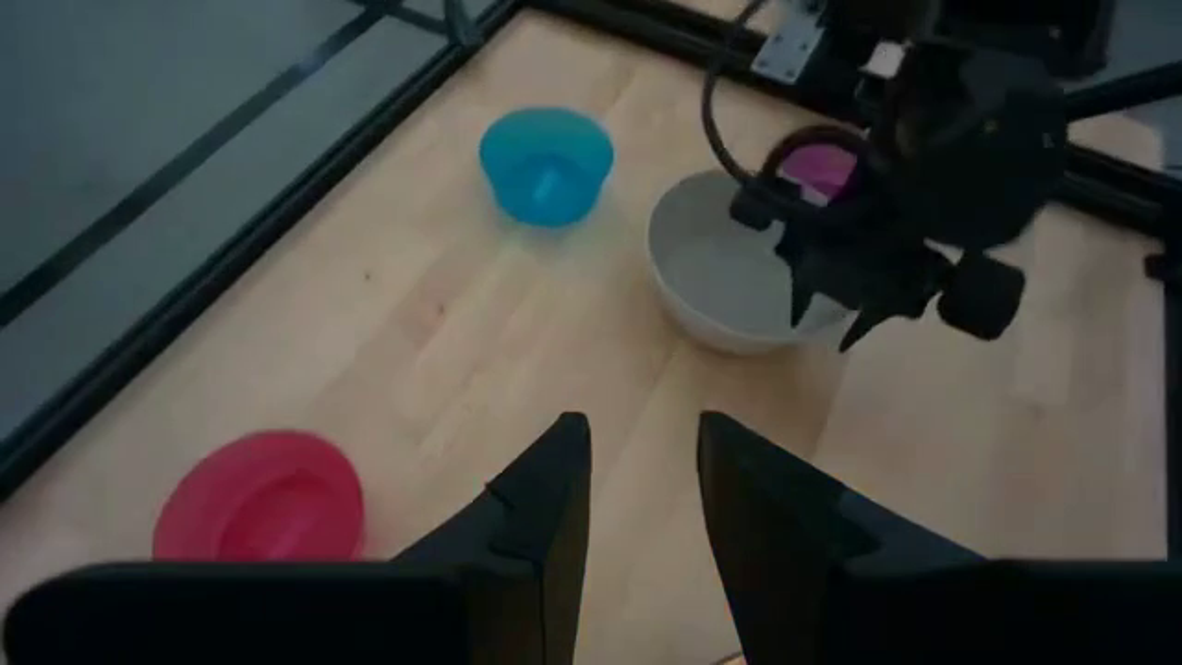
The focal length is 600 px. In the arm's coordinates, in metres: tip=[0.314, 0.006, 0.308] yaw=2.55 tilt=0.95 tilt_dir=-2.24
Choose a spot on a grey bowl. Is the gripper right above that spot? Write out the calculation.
Grey bowl: at (741, 287)
Spot straight below the gripper: (561, 650)
Offset right in the picture ≈ 0.145 m
Offset up in the picture ≈ 0.278 m
Picture right, in the arm's axes = (cos(yaw), sin(yaw)) = (cos(2.55), sin(2.55)) = (-0.830, 0.558)
Picture up, in the arm's axes = (-sin(yaw), cos(yaw)) = (-0.558, -0.830)
Move = offset right × picture right + offset up × picture up = 0.145 × (-0.830, 0.558) + 0.278 × (-0.558, -0.830) = (-0.275, -0.150) m
Goal = tip + move = (0.314, 0.006) + (-0.275, -0.150) = (0.039, -0.144) m
Length of the move = √((-0.275)² + (-0.150)²) = 0.313 m
Lined up (within 0.02 m)? 0.313 ≥ 0.02, so no
